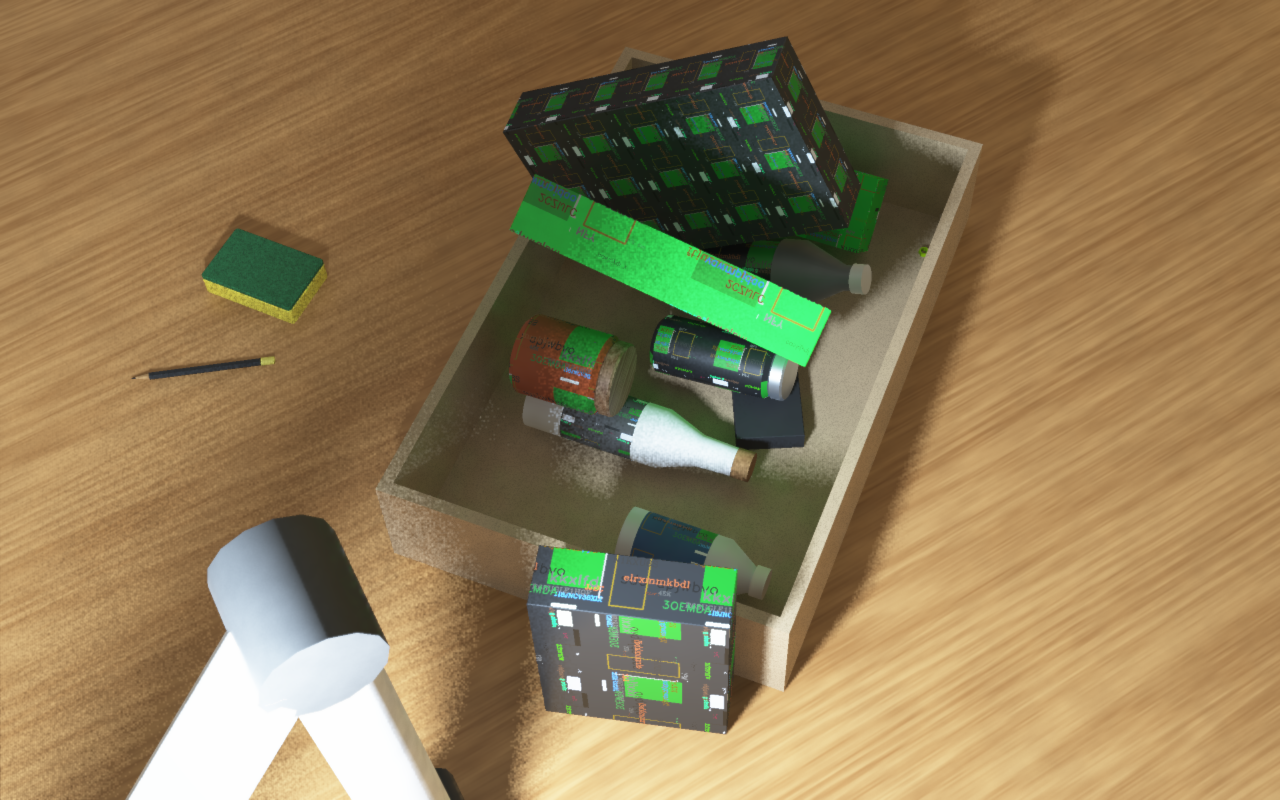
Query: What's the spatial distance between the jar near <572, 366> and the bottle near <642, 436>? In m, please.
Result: approx. 0.11 meters
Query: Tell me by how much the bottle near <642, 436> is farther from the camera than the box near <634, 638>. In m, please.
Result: approx. 0.25 meters
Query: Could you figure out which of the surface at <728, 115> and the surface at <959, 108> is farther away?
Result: the surface at <959, 108>
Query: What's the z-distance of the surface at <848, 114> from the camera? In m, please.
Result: approx. 1.84 meters
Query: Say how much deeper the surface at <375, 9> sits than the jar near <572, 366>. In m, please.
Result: approx. 0.47 meters
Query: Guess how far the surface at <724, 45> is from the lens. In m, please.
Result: approx. 2.07 meters
